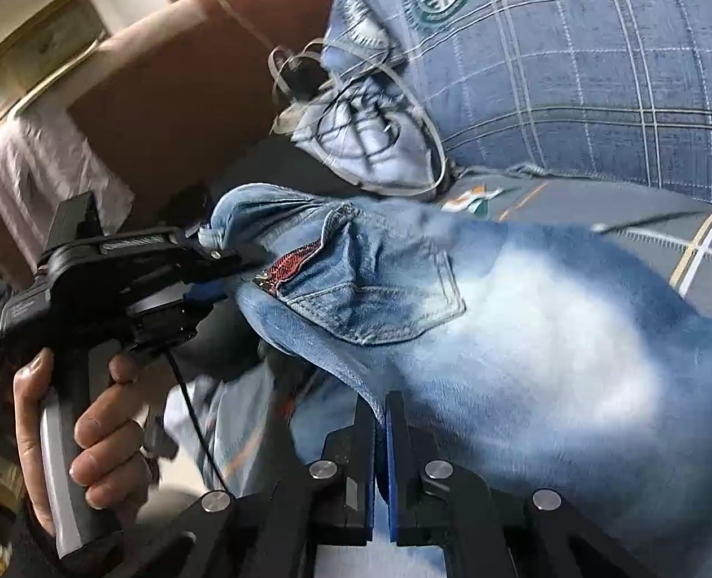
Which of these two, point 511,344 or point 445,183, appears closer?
point 511,344

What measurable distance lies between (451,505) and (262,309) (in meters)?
0.114

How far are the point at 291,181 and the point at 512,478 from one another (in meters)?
0.436

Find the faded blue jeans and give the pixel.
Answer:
(556, 339)

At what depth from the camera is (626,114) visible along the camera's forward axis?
25.5cm

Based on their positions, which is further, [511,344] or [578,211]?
[578,211]

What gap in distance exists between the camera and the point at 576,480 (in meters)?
0.093

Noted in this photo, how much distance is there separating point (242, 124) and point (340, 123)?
0.657 ft

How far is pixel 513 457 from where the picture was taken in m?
0.111

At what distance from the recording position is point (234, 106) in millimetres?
531

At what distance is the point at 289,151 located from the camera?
1.639ft

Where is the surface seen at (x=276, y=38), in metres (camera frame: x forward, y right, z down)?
(0.534, -0.164, -0.488)

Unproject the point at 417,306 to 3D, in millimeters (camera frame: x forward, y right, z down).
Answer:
(170, 30, 8)

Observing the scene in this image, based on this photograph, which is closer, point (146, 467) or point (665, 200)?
point (146, 467)

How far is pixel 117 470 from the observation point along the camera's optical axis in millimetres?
115

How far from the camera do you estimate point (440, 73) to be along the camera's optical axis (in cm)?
40.7

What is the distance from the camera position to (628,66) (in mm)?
221

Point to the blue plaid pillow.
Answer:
[640,56]

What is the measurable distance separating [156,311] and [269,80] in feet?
1.868
